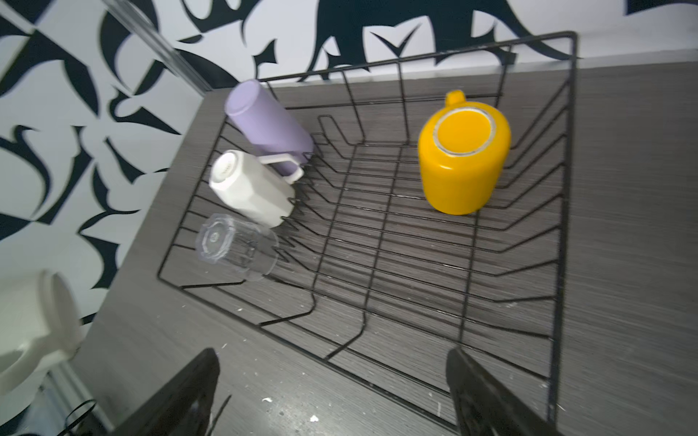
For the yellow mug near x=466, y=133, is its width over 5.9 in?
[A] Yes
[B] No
[B]
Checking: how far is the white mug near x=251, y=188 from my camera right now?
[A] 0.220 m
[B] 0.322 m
[B]
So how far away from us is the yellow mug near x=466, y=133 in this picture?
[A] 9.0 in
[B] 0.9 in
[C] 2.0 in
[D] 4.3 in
[A]
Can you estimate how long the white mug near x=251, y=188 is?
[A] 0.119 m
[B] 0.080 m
[A]
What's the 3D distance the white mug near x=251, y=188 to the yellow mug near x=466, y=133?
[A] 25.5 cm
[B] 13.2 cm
[A]
